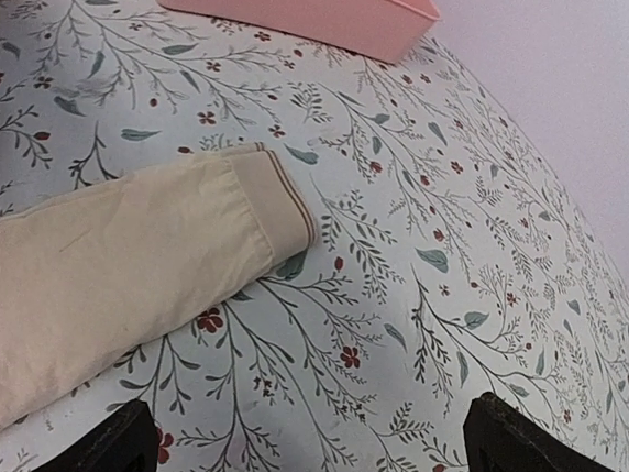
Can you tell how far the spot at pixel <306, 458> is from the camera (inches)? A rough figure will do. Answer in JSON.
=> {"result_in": 7}
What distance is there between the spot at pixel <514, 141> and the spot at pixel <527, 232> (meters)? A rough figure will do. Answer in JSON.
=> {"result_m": 0.16}
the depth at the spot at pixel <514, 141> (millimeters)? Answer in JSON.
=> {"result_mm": 463}
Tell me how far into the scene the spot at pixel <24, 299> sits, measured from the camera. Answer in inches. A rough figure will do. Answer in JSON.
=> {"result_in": 5}
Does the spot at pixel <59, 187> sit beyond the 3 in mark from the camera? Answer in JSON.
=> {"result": true}
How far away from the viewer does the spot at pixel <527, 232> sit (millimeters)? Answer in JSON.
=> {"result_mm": 371}
